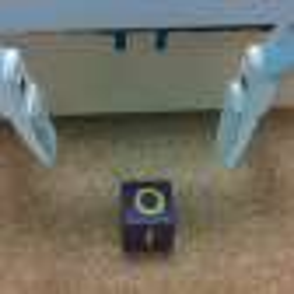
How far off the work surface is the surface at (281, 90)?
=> Its height is 3.2 cm.
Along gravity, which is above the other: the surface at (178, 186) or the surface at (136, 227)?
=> The surface at (136, 227) is higher.
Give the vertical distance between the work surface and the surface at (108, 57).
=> Its height is 7.2 cm.
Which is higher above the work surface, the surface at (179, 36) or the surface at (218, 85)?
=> The surface at (179, 36) is higher.
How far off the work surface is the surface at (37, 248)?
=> It's 0.0 cm up.
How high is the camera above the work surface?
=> The camera is at 23.4 cm.
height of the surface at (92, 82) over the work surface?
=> It's 4.9 cm up.
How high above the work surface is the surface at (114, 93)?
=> It's 3.6 cm up.
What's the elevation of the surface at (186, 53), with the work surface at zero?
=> It's 7.5 cm up.
